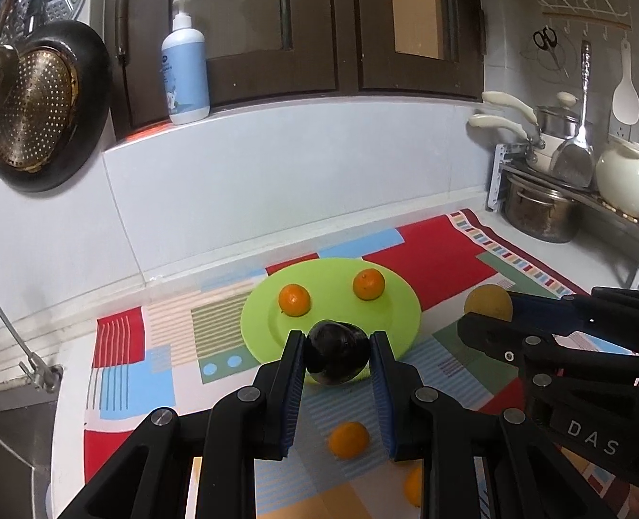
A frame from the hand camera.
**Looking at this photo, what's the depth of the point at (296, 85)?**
I'd estimate 41.1 cm.

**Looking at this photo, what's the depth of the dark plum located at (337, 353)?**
I'd estimate 10.5 cm.

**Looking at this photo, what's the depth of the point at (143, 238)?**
I'd estimate 36.2 cm.

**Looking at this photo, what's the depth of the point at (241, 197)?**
I'd estimate 39.9 cm.

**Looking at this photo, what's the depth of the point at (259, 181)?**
I'd estimate 40.0 cm.

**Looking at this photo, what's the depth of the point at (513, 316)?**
I'd estimate 13.3 cm.

